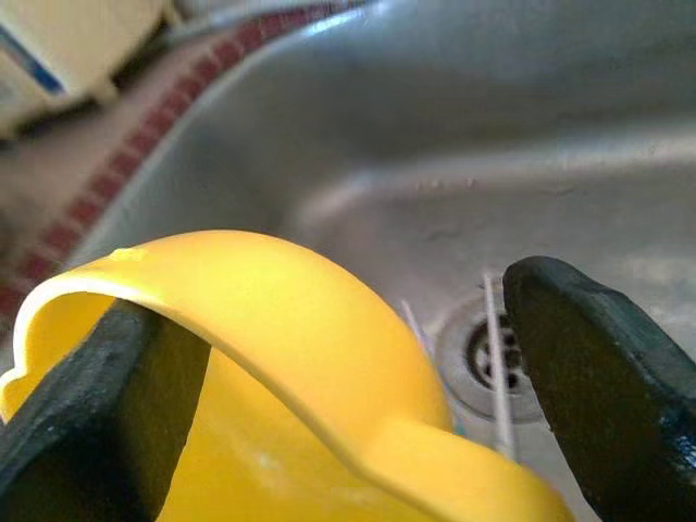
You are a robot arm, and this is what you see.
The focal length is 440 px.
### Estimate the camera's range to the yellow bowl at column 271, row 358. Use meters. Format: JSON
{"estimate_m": 0.07}

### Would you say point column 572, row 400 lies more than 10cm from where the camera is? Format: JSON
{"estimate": false}

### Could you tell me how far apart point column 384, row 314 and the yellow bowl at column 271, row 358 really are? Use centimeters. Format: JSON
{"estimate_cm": 4}

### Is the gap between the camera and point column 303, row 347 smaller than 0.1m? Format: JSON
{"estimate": true}

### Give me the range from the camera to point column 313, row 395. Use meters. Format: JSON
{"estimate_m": 0.07}

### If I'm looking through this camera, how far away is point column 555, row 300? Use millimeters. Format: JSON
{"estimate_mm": 78}

